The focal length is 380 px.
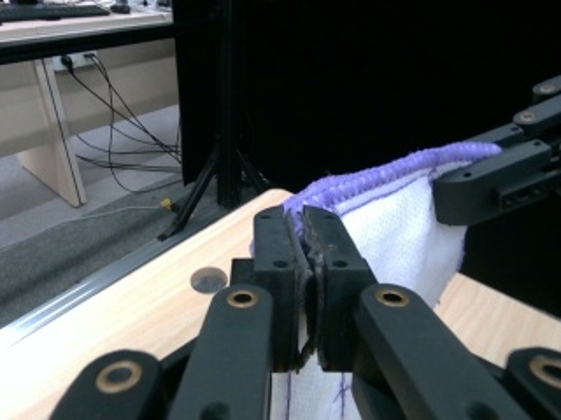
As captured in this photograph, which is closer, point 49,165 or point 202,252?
point 202,252

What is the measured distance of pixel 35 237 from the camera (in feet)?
4.693

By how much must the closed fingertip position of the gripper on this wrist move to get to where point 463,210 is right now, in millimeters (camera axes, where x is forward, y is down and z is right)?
(28, -7, 63)

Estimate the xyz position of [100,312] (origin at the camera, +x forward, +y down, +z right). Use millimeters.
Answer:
(446, 123, -216)

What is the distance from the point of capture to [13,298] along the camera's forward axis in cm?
119.2

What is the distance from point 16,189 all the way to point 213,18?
1216mm

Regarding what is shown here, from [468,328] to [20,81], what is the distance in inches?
58.19

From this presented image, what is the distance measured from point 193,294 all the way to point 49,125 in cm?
125.4

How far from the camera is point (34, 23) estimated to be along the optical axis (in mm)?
1276

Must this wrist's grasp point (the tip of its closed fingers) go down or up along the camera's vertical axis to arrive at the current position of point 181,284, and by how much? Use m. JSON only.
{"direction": "down", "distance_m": 0.090}

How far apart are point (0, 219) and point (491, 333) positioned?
174.0 centimetres

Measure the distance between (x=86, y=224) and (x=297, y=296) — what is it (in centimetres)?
164.9

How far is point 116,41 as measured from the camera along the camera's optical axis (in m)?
1.003

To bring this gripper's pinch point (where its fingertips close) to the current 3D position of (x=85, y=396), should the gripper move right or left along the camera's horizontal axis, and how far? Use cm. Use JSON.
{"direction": "left", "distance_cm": 3.1}

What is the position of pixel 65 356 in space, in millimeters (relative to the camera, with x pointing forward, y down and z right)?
(395, 157, -231)

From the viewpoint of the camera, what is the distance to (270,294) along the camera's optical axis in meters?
0.070

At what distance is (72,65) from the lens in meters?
1.338

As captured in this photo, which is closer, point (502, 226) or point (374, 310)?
point (374, 310)

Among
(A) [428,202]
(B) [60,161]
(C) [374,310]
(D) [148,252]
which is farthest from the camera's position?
(B) [60,161]

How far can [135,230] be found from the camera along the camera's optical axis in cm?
151.9

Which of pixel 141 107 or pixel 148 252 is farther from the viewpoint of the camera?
pixel 141 107

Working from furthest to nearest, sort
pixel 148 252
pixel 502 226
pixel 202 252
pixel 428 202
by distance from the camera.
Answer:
1. pixel 148 252
2. pixel 502 226
3. pixel 202 252
4. pixel 428 202

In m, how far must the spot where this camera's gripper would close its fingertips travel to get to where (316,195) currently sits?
0.015

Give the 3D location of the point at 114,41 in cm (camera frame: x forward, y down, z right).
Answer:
(100.0, -45.6, -44.7)

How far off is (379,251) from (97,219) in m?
1.634

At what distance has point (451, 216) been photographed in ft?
0.477

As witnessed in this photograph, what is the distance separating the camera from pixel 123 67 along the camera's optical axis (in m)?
1.493
